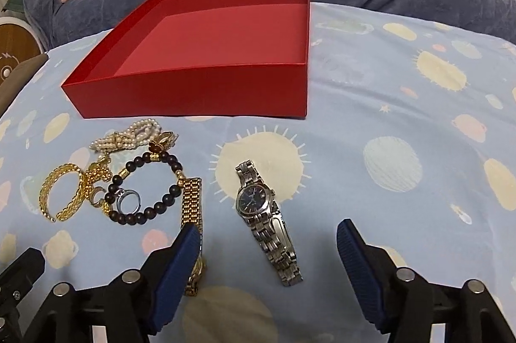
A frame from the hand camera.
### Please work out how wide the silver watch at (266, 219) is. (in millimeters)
20 mm

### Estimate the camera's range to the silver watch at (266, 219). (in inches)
6 in

